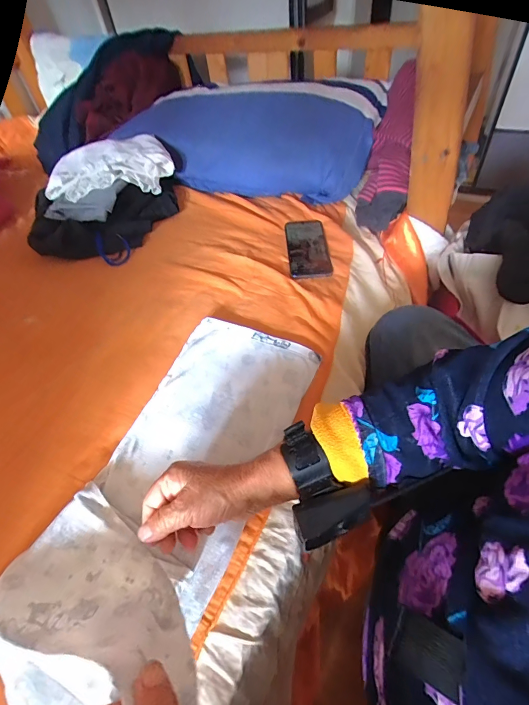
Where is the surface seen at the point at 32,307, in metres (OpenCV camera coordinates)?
(-0.417, -0.081, 0.648)

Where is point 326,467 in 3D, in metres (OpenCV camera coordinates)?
(0.055, 0.103, 0.322)

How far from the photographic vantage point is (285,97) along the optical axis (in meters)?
0.862

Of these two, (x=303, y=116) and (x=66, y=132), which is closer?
(x=303, y=116)

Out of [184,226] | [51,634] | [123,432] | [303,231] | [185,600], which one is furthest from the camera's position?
[184,226]

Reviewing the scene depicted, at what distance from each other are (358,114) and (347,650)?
1.040 meters

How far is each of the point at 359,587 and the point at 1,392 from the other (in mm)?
640

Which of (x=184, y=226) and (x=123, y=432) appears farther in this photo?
(x=184, y=226)

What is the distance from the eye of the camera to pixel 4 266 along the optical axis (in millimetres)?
741

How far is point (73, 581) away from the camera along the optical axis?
34.1 centimetres

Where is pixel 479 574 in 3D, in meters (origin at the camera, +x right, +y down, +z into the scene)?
(0.127, 0.132, 0.213)

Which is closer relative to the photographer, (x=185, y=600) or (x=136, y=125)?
(x=185, y=600)

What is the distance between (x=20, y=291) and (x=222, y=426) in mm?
502

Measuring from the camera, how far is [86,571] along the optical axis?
1.149 ft

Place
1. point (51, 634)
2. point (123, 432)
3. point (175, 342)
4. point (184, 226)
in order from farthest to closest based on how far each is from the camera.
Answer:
point (184, 226) → point (175, 342) → point (123, 432) → point (51, 634)

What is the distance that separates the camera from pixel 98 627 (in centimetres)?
28.8

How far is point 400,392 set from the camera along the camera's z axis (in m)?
0.323

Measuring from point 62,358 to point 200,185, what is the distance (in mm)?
575

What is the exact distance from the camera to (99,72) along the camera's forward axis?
3.058 ft

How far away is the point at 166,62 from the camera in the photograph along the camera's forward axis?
1.122 meters

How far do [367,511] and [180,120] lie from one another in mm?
1018

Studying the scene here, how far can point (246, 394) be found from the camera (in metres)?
0.491

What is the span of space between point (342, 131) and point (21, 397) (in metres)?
0.832
